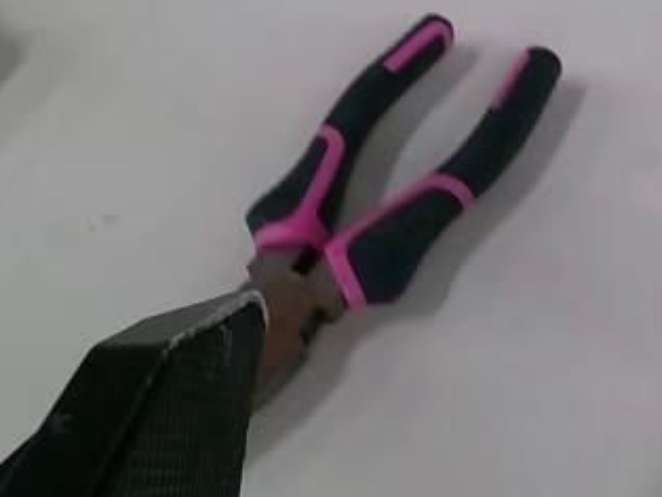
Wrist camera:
**How far away from the viewer does the point at <462, 154> sit (centimeters)? Answer in JSON.**
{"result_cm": 22.4}

**At what distance from the camera does the point at <281, 384> appear (centimeters)? Answer in JSON.**
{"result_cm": 20.8}

**what is distance of the point at <135, 203> to the camera
In centimeters, please. Answer in JSON.**
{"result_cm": 25.5}

**I'm checking: the point at <582, 222> further than 40 centimeters from the camera? Answer in JSON.**
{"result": false}

**I'd like the distance from the camera to the point at <500, 338>. In centimeters, please. Answer in JSON.**
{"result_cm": 20.2}

